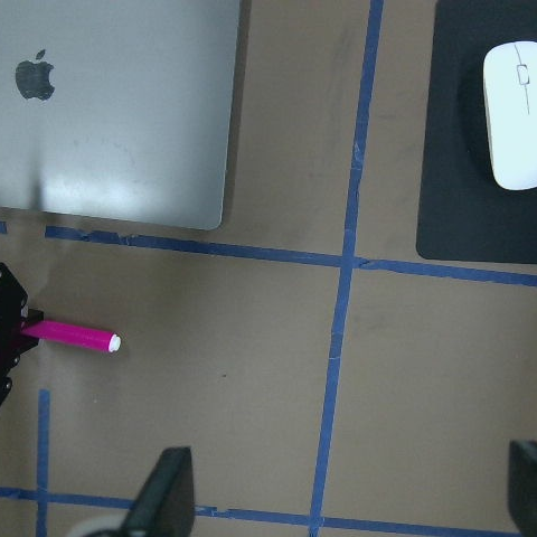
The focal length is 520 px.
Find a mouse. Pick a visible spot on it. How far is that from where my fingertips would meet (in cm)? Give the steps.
Where the fingertips would meet: pixel (347, 455), depth ≈ 16.0 cm
Mouse: pixel (521, 77), depth ≈ 39.4 cm
Forward = object depth − fingertip depth = 39.4 − 16.0 = 23.4 cm
Right of the fingertips ≈ 15.0 cm
Down from the fingertips ≈ -20.2 cm
Total distance = √(forward² + right² + down²) = √(23.4² + 15.0² + (-20.2)²) = 34.4 cm
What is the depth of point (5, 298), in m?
0.35
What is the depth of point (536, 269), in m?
0.44
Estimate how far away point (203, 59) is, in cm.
40.3
